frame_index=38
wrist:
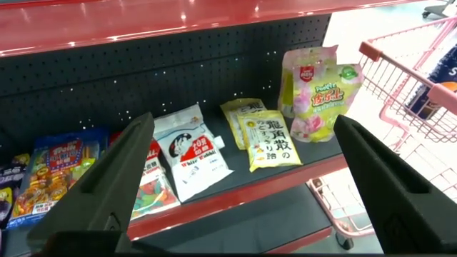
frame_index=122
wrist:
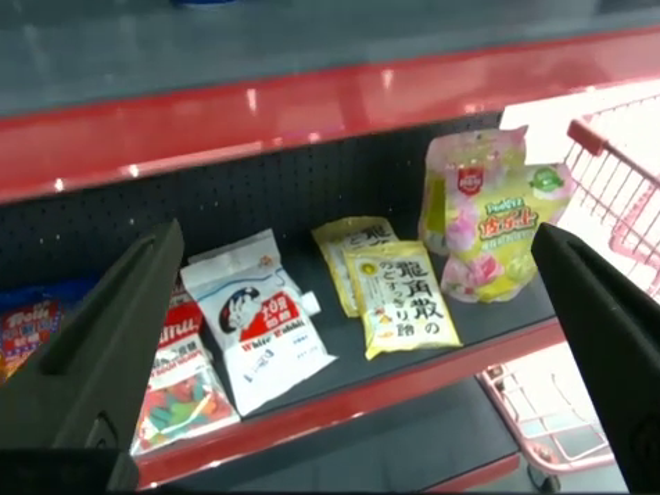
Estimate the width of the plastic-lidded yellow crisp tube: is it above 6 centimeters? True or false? true
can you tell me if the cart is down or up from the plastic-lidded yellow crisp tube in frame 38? up
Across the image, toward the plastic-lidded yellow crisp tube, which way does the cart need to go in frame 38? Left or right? left
